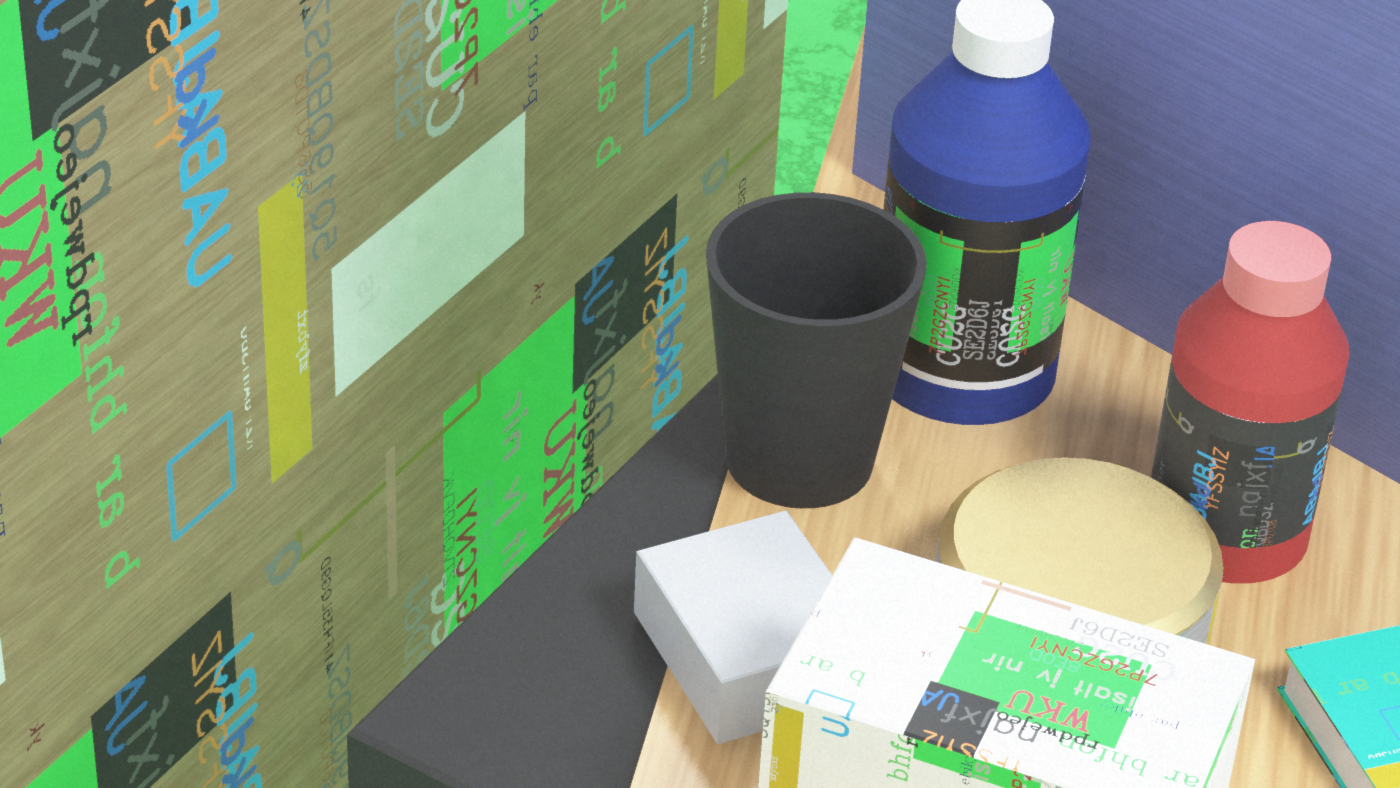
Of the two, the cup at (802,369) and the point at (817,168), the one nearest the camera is the cup at (802,369).
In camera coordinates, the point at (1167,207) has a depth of 1093 millimeters.
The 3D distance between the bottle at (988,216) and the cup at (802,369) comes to 80 millimeters.
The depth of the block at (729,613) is 977 millimeters.
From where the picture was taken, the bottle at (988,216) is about 1036 millimeters away.
